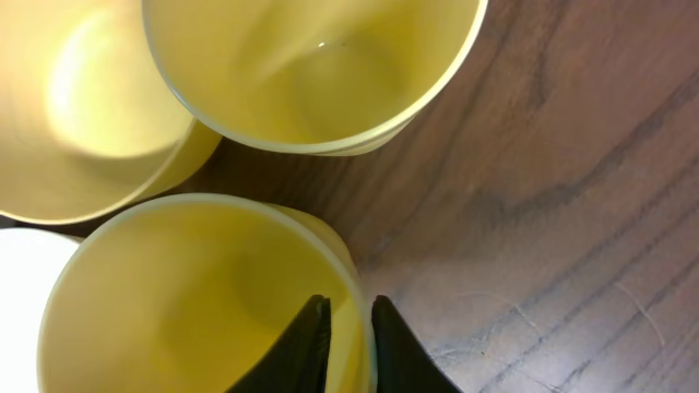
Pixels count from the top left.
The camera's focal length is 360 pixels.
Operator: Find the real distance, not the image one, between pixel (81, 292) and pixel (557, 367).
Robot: 17.2 centimeters
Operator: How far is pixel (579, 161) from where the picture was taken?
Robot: 14.5 centimeters
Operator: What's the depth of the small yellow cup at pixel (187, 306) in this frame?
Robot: 13.1 centimeters
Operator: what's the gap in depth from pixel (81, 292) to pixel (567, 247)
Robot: 5.1 centimeters
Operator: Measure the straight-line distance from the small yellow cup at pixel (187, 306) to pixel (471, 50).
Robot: 15.4 centimeters
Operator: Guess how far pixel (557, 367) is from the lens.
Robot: 14.4 centimeters
